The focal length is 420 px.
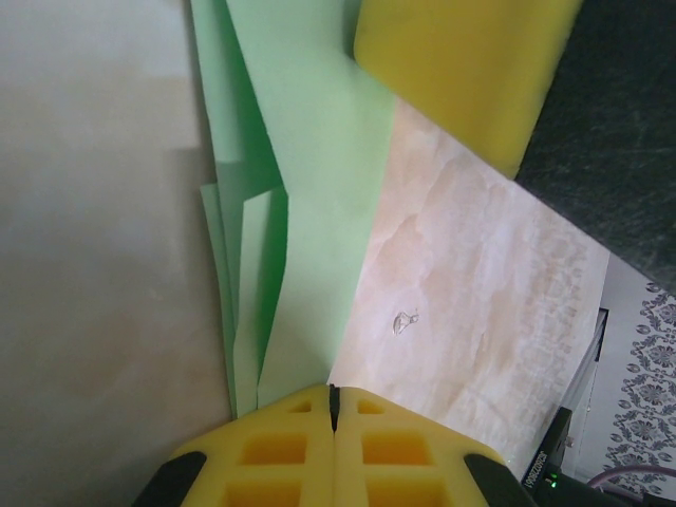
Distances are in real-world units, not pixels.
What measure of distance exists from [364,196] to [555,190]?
0.129 ft

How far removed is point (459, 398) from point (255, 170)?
14.3cm

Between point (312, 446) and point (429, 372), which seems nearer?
point (312, 446)

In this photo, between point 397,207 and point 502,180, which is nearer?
point 397,207

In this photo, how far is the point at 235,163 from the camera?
6.5cm

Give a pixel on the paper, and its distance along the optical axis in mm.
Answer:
(317,190), 77 mm

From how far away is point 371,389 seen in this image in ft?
0.374

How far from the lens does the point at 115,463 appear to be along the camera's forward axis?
6.1 cm

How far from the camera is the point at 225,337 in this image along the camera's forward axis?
7.1cm

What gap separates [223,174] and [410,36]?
36 mm

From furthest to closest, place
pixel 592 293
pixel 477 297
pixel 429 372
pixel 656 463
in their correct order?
pixel 656 463
pixel 592 293
pixel 477 297
pixel 429 372

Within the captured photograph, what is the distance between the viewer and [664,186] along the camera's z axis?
2.05 inches

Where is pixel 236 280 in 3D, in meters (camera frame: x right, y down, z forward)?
(-0.016, 0.004, 0.069)

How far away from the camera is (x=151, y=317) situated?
0.200ft

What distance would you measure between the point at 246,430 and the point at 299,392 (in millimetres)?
18

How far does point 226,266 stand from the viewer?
0.068m

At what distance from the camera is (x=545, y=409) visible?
334mm

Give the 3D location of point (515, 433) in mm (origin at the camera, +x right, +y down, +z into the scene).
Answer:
(120, 114, 266)
